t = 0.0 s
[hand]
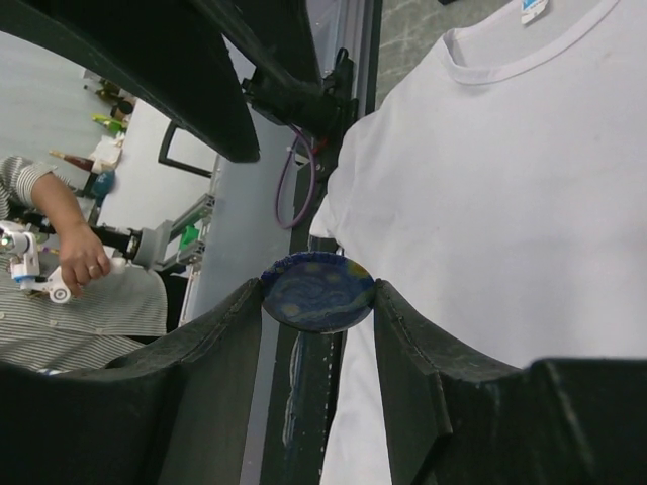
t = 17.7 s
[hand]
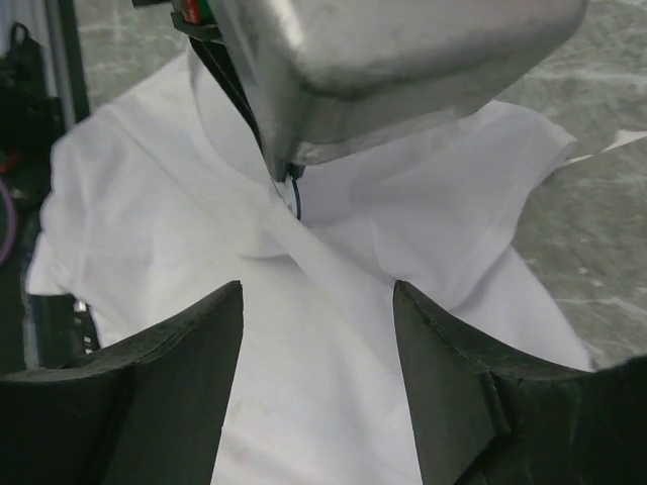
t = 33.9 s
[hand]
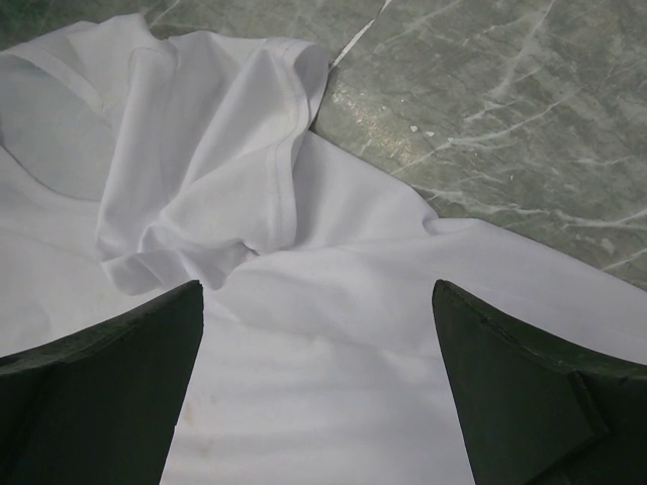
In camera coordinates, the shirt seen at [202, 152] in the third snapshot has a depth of 26.5 cm.
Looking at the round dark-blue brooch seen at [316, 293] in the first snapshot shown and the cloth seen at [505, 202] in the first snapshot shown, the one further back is the cloth.
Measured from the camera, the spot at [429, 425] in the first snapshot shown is 6.2 cm away.
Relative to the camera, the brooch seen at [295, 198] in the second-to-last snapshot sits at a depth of 20.8 cm.
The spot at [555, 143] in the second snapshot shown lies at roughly 26.6 cm from the camera.
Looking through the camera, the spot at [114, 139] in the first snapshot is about 229.4 cm away.
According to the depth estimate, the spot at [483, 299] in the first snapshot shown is 31.2 cm from the camera.
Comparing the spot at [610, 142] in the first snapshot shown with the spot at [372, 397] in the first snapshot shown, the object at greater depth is the spot at [372, 397] in the first snapshot shown.
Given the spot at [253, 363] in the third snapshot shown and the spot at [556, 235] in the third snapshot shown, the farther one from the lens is the spot at [253, 363] in the third snapshot shown.
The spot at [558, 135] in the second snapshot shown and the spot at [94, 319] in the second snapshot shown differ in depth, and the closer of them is the spot at [558, 135] in the second snapshot shown.
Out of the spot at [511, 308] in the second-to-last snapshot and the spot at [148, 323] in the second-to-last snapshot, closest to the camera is the spot at [511, 308] in the second-to-last snapshot.
